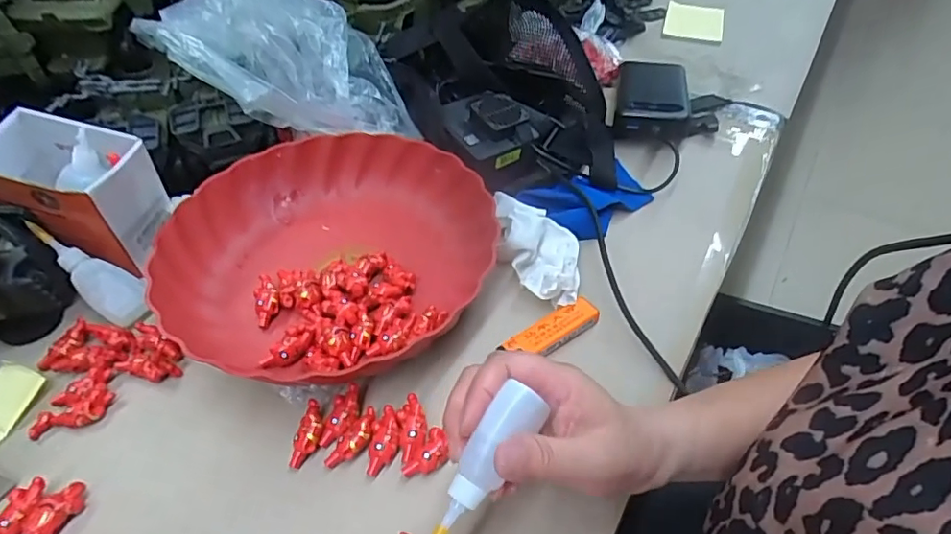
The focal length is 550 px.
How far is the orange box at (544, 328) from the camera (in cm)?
40.2
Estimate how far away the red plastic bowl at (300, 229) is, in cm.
43.7
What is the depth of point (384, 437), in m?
0.340
